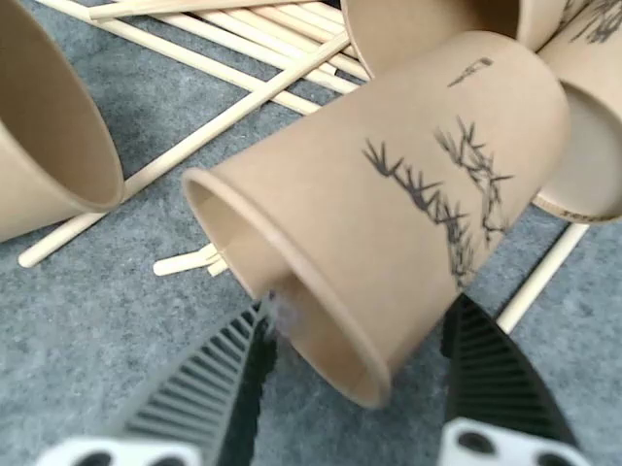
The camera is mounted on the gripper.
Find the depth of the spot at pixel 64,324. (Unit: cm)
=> roughly 15.2 cm
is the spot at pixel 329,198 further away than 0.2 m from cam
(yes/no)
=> no
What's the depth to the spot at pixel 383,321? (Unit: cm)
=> roughly 8.6 cm
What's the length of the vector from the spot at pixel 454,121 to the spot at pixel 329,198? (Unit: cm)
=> roughly 3.9 cm
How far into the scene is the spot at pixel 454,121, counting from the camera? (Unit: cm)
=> roughly 10.3 cm
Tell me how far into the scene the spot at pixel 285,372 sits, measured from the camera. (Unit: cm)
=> roughly 15.1 cm
